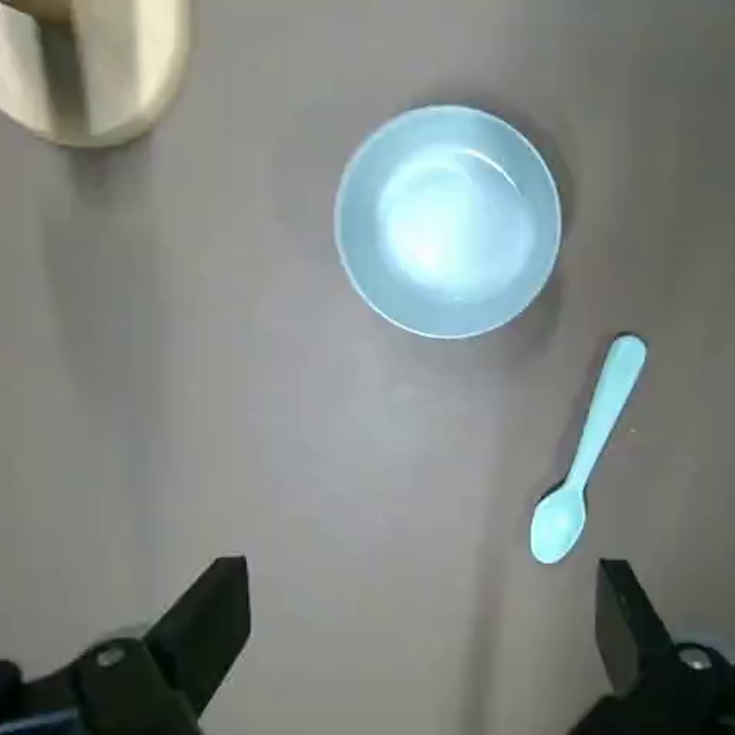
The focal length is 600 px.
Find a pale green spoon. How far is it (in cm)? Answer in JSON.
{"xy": [558, 516], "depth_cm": 39.4}
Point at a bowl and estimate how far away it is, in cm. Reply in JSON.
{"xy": [446, 199], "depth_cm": 34.8}
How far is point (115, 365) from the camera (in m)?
0.404
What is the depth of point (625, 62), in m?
0.327
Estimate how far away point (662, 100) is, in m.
0.330
